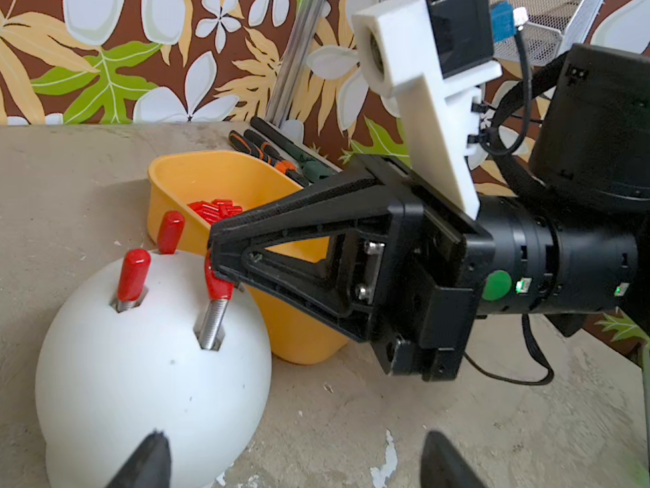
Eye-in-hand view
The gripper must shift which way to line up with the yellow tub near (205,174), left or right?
left
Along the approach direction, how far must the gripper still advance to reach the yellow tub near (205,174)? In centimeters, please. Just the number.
39.6
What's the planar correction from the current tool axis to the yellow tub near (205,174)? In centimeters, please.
left 10.5, then down 10.8
